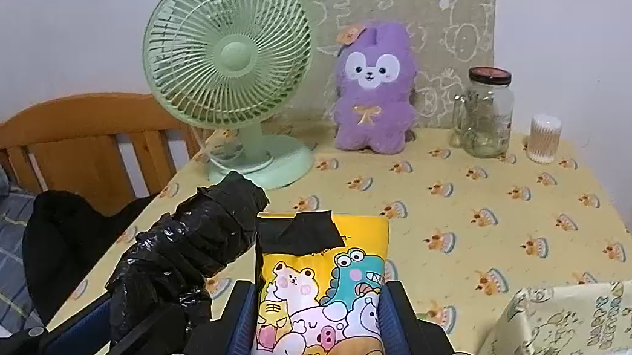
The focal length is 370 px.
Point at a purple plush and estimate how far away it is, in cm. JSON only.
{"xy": [374, 90], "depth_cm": 56.8}
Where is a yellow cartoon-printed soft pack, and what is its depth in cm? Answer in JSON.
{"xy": [320, 314], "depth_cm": 11.0}
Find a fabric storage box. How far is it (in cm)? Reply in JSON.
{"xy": [592, 314], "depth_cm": 20.7}
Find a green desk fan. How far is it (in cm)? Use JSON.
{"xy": [230, 65], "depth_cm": 40.0}
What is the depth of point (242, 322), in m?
0.096
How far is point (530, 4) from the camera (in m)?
0.515
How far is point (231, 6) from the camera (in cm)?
38.0
